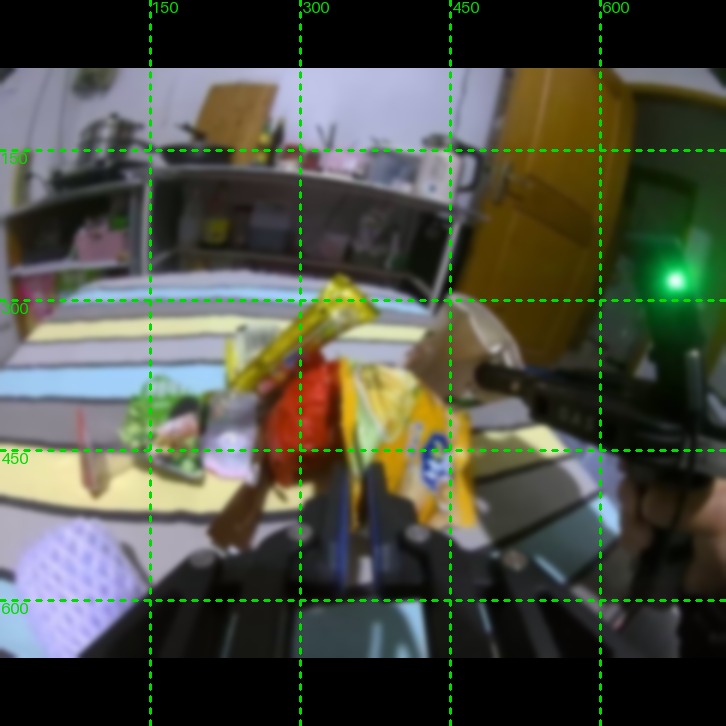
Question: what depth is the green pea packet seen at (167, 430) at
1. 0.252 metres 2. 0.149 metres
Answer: 2

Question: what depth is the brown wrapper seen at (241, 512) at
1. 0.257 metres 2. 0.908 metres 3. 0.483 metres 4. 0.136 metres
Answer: 4

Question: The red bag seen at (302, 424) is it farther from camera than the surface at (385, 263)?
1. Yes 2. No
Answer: 2

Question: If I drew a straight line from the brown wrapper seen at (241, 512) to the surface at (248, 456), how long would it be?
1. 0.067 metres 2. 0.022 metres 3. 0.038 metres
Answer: 3

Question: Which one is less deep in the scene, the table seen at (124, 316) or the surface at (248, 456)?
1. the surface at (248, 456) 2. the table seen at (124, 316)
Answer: 1

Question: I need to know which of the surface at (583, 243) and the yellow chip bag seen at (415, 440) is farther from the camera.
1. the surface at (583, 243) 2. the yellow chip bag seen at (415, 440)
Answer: 1

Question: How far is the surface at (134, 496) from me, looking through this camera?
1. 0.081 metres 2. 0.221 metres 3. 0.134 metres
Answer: 3

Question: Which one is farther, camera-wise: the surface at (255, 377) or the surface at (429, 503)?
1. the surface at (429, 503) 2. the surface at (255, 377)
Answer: 2

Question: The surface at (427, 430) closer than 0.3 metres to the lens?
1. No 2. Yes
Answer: 2

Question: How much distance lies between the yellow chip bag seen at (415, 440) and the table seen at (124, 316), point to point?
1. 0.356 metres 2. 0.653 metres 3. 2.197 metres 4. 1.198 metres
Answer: 1

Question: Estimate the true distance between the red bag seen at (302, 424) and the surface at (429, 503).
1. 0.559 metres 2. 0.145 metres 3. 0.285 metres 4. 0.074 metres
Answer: 4

